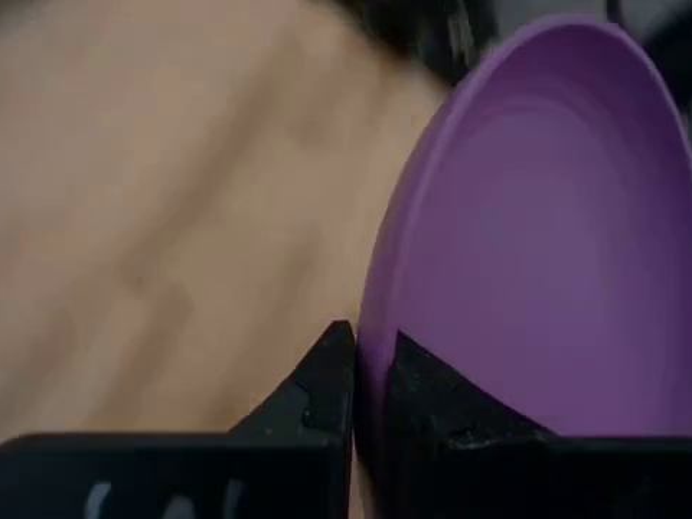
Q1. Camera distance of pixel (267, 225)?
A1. It's about 20.0 inches away.

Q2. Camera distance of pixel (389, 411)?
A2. It's about 3.2 inches away.

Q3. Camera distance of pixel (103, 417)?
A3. It's about 14.4 inches away.

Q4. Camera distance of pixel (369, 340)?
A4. It's about 3.7 inches away.

